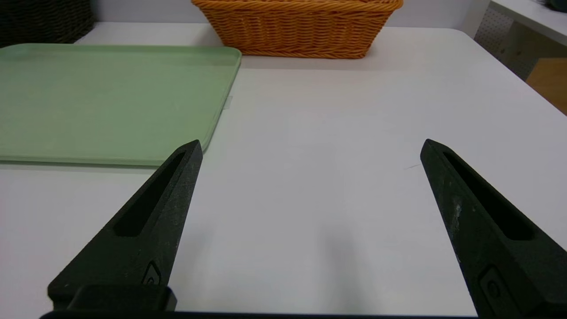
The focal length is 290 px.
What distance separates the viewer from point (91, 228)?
213 millimetres

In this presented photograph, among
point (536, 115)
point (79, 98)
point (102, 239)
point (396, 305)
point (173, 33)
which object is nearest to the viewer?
point (102, 239)

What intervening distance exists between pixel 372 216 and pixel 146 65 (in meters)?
0.386

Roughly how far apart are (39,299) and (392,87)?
401mm

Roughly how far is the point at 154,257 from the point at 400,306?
0.155m

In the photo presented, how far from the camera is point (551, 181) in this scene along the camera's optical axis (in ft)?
0.821

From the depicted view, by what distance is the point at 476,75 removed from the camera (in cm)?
40.6

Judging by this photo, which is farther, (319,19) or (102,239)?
(319,19)

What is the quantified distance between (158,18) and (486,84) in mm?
595

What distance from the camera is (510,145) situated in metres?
0.287

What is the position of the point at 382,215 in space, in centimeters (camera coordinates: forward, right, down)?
(22.3, 7.5, 4.2)

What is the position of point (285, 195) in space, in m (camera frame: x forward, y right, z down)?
(0.238, 0.000, 0.028)

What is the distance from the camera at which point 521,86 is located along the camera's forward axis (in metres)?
0.381

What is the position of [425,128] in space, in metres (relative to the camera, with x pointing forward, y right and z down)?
(0.308, 0.150, -0.035)

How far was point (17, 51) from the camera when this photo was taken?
0.451 metres

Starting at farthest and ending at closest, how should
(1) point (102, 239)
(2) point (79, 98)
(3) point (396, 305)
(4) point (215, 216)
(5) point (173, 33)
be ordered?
1. (5) point (173, 33)
2. (2) point (79, 98)
3. (4) point (215, 216)
4. (3) point (396, 305)
5. (1) point (102, 239)

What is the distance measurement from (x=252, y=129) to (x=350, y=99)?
0.426ft

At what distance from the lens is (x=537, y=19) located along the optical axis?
60.4 cm

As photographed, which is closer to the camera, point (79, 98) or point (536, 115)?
point (536, 115)

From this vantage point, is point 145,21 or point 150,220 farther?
point 145,21

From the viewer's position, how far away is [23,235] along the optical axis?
20.9 cm

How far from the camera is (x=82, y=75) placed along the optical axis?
39.6cm

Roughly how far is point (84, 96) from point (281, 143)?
0.263 m
